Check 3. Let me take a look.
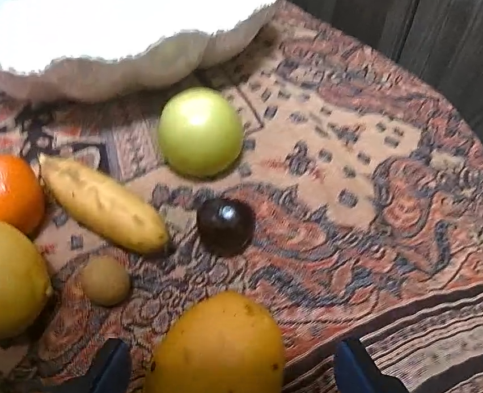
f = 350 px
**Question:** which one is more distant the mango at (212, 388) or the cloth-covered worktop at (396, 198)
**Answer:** cloth-covered worktop

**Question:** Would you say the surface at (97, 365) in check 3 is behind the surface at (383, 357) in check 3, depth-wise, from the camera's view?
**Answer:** No.

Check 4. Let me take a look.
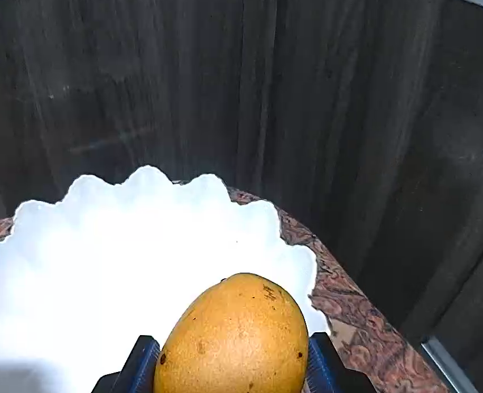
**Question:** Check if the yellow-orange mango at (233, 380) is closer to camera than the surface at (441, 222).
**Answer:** Yes.

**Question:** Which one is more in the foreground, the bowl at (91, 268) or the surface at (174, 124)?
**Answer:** bowl at (91, 268)

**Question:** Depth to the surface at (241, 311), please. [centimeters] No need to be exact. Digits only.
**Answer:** 10

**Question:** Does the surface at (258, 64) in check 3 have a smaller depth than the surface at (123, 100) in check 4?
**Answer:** Yes.

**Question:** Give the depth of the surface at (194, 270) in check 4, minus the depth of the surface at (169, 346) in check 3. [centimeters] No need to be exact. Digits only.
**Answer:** 18

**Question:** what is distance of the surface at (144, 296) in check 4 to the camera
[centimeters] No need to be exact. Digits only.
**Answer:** 28

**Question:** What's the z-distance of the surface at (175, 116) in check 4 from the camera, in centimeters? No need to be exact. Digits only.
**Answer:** 49

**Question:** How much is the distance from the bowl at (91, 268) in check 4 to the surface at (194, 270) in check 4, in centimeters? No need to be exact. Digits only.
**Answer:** 10

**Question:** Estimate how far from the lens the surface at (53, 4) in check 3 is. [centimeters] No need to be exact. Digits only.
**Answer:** 30

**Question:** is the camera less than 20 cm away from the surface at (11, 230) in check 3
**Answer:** Yes.

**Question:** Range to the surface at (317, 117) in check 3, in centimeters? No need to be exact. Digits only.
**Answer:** 24

